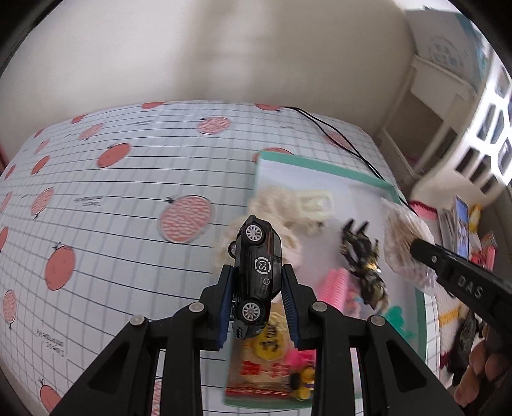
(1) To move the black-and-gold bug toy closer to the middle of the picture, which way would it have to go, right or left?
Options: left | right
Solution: left
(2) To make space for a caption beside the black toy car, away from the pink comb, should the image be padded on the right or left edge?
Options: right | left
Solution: left
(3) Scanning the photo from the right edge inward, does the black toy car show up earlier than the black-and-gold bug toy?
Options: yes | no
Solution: no
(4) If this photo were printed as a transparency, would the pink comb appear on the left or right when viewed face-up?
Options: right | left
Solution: right
